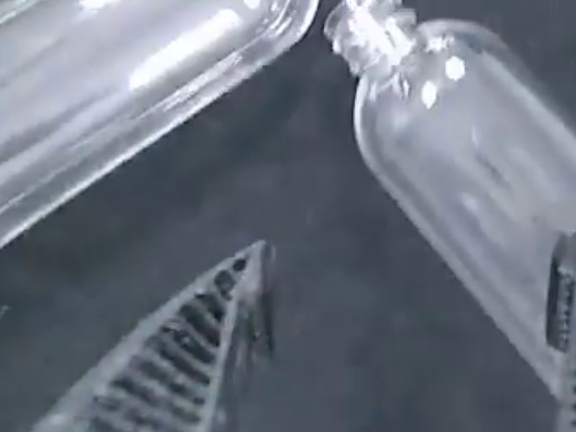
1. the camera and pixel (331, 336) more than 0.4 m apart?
No.
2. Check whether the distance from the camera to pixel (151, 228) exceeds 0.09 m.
Yes.
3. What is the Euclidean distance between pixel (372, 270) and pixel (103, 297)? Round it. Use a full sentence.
The segment joining pixel (372, 270) and pixel (103, 297) has a length of 0.06 m.
